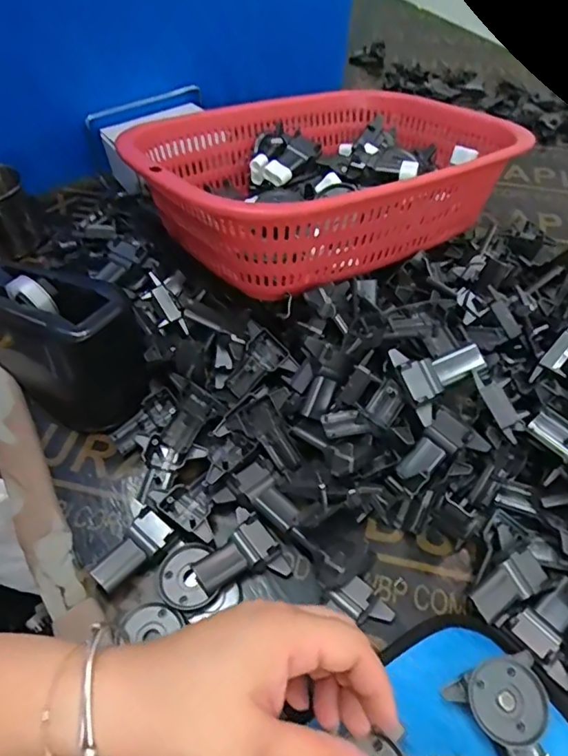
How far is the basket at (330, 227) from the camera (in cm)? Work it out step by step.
Endpoints: (162, 222), (535, 143)
Real size: about 34.8 cm
Size in pixels = sqrt((535 - 162)^2 + (222 - 143)^2) = 381 px
Focal length: about 540 px
Distance = focal length * real size / size in pixels = 540 * 34.8 / 381 = 49.3 cm
